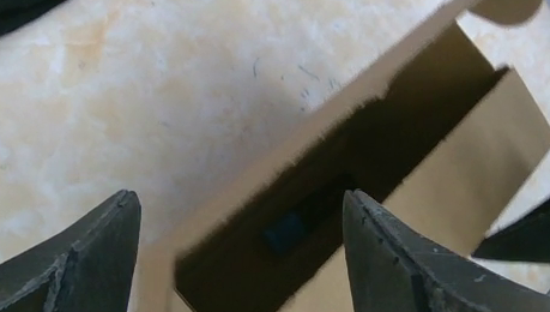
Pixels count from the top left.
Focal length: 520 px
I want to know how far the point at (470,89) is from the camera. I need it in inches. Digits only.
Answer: 14.3
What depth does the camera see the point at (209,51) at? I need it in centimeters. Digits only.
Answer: 46.1
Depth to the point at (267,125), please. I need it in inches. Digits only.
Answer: 18.5
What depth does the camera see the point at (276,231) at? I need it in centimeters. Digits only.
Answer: 44.7
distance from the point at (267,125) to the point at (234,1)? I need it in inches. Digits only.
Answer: 4.8
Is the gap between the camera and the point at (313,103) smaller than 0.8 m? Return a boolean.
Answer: true
